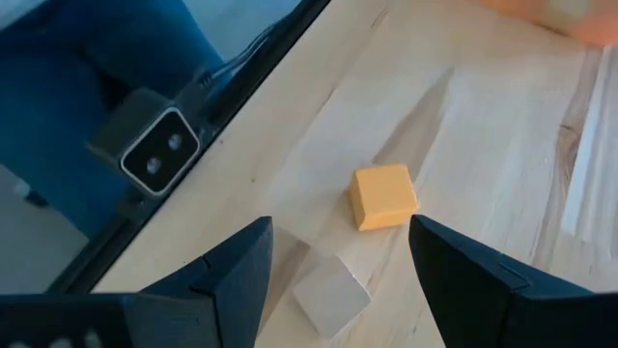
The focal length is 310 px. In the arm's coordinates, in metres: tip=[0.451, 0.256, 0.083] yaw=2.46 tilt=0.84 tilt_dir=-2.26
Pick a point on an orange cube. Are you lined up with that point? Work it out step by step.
Orange cube: at (383, 196)
Where the gripper would land, going straight down: (335, 260)
Gap right in the picture: about 0.028 m
Gap up in the picture: about 0.035 m
Picture right, in the arm's axes = (cos(yaw), sin(yaw)) = (cos(2.46), sin(2.46)) = (-0.777, 0.630)
Picture up, in the arm's axes = (-sin(yaw), cos(yaw)) = (-0.630, -0.777)
Move = gap right * picture right + gap up * picture up = 0.028 * (-0.777, 0.630) + 0.035 * (-0.630, -0.777) = (-0.044, -0.010) m
Target = tip + move = (0.451, 0.256) + (-0.044, -0.010) = (0.407, 0.246) m
Length of the move = sqrt((-0.044)^2 + (-0.010)^2) = 0.045 m
Lined up (within 0.02 m)? 0.045 >= 0.02, so no
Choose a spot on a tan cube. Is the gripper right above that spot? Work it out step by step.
Tan cube: at (330, 292)
Where the gripper would land, going straight down: (335, 260)
Gap right in the picture: about -0.003 m
Gap up in the picture: about -0.015 m
Picture right, in the arm's axes = (cos(yaw), sin(yaw)) = (cos(2.46), sin(2.46)) = (-0.777, 0.630)
Picture up, in the arm's axes = (-sin(yaw), cos(yaw)) = (-0.630, -0.777)
Move = gap right * picture right + gap up * picture up = -0.003 * (-0.777, 0.630) + (-0.015) * (-0.630, -0.777) = (0.012, 0.010) m
Target = tip + move = (0.451, 0.256) + (0.012, 0.010) = (0.463, 0.266) m
Length of the move = sqrt(0.012^2 + 0.010^2) = 0.016 m
Lined up (within 0.02 m)? 0.016 < 0.02, so yes
